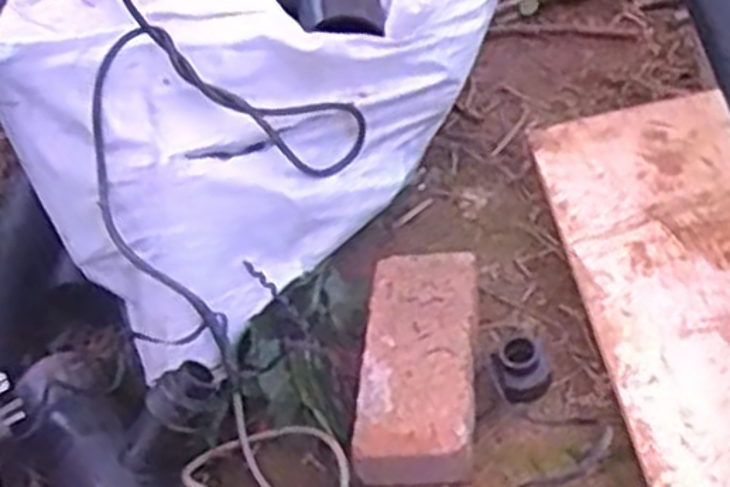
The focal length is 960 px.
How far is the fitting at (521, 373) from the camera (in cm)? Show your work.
Endpoints: (507, 339), (535, 400)
Actual size ≈ 6.6 cm
Size in the image = √((535 − 507)² + (400 − 339)²) = 67 px
Distance = focal length × actual size ÷ size in the image = 960 × 6.6 ÷ 67 = 94.6 cm
